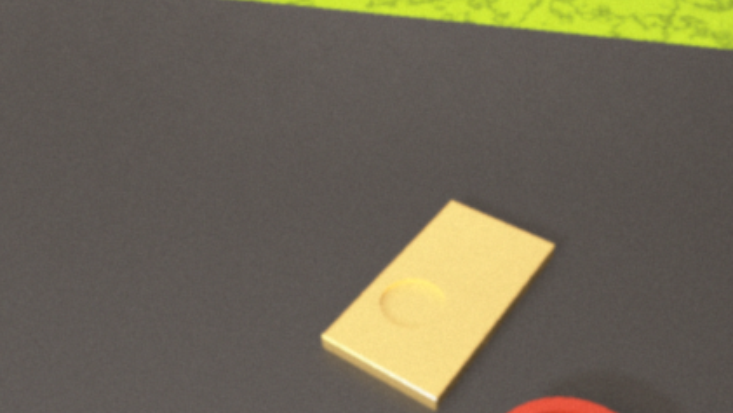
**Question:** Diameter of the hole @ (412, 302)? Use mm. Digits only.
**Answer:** 41

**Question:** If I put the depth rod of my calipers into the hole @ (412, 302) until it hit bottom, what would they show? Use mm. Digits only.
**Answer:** 3

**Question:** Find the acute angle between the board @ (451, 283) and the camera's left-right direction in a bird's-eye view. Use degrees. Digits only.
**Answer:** 53

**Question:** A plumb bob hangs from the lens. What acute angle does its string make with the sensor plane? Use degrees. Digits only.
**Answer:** 42

